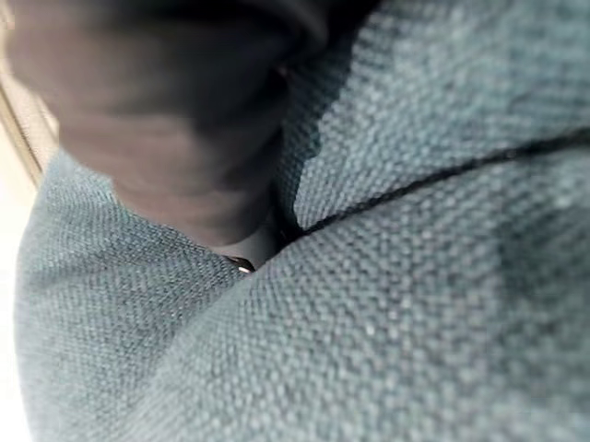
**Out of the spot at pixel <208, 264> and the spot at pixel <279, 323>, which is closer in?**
spot at pixel <279, 323>

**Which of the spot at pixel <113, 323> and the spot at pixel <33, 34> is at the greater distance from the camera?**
spot at pixel <113, 323>

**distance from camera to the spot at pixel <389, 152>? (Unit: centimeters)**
6.2

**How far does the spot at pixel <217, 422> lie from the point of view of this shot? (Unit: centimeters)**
7.5

